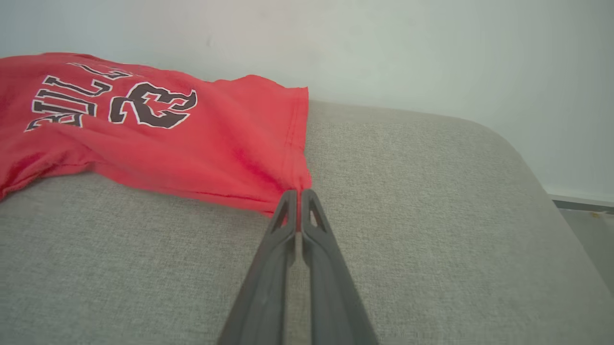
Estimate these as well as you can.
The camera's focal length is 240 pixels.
> Is it the pale wall at [431, 48] or the point at [194, 220] that's closer to the camera?
The point at [194, 220].
> Is the point at [169, 328] less than 200 millimetres out from the lens? Answer yes or no.
Yes.
> Please report the distance between the lens and the point at [545, 106]. A rough figure will do. Spell it out.
Four hundred seventeen millimetres.
